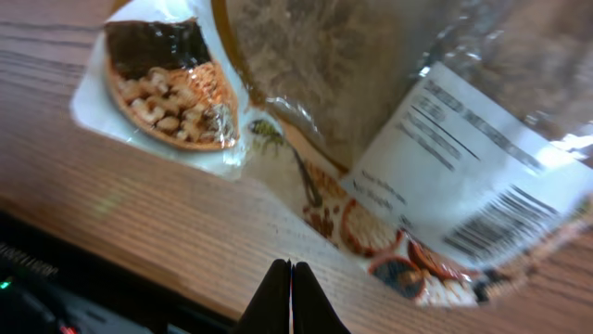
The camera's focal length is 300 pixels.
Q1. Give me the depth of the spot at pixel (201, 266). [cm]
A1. 17.9

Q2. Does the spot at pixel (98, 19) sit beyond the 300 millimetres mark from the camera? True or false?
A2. false

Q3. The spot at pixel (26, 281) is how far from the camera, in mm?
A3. 186

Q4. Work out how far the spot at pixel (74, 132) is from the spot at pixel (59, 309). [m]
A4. 0.122

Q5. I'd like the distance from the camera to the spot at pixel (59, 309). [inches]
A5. 7.5

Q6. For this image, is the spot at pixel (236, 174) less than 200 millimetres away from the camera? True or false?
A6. true

